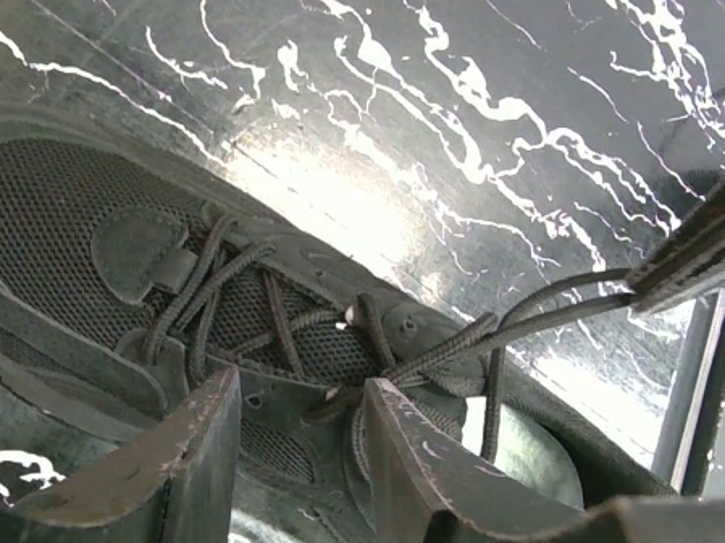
[request] how much to nudge the hand left or right for the shoe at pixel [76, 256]
[reply] 0.063 m to the left
[request] What's the approach distance from the fingertips to the shoe?
[reply] 0.039 m
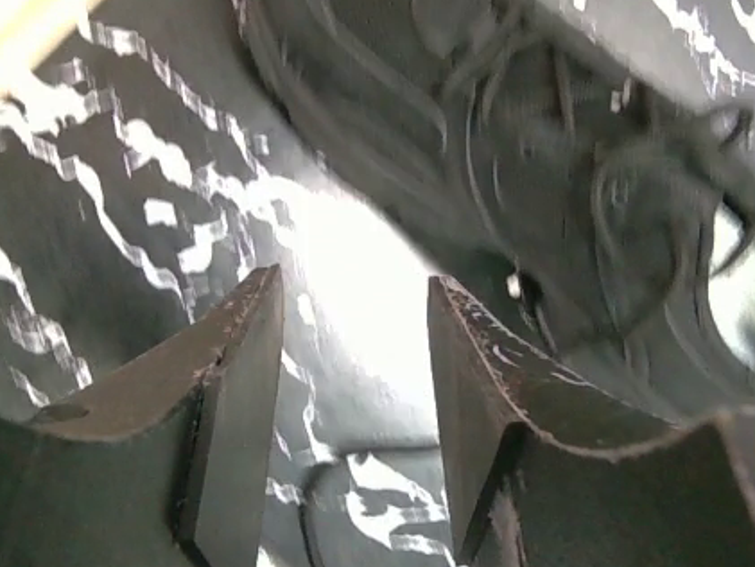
[request] how much to nudge the hand left or right for the shoe
[reply] 0.027 m to the right
[request] What's the approach distance from the fingertips to the shoe?
[reply] 0.084 m
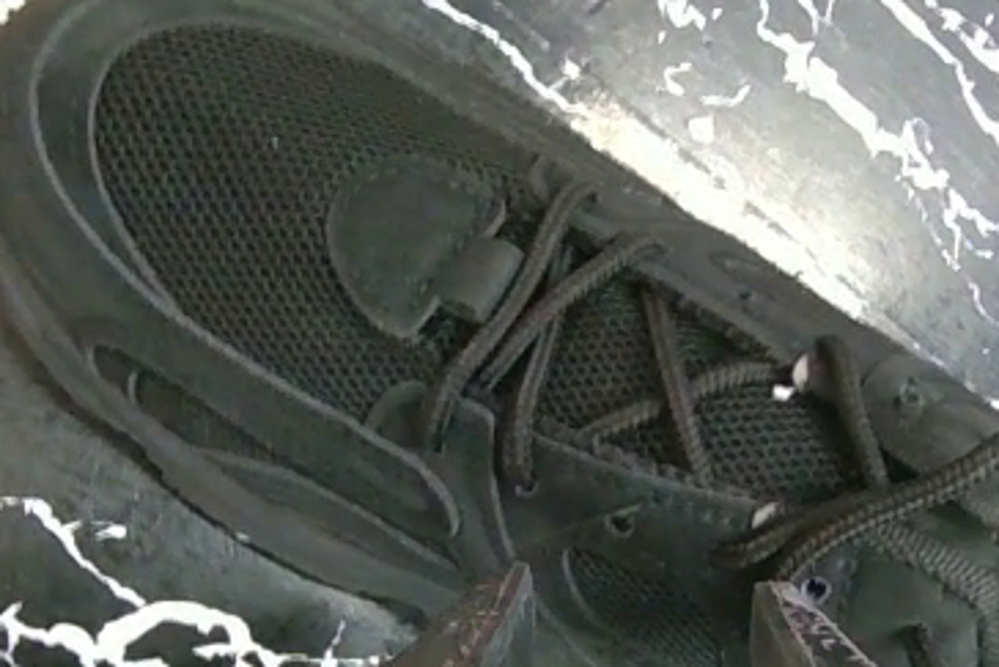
[request] how much to nudge the hand left or right for the shoe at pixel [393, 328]
[reply] 0.037 m to the left
[request] What's the approach distance from the fingertips to the shoe?
[reply] 0.034 m
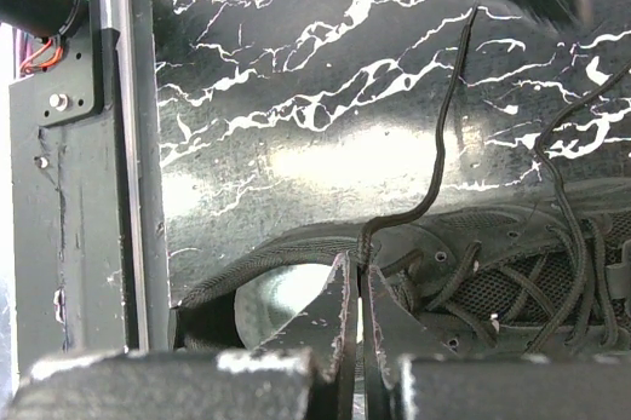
[request] how much to nudge the hand left or right for the shoe at pixel [483, 274]
[reply] 0.047 m to the right
[request] What's the approach distance from the fingertips to the shoe at pixel [483, 274]?
[reply] 0.017 m
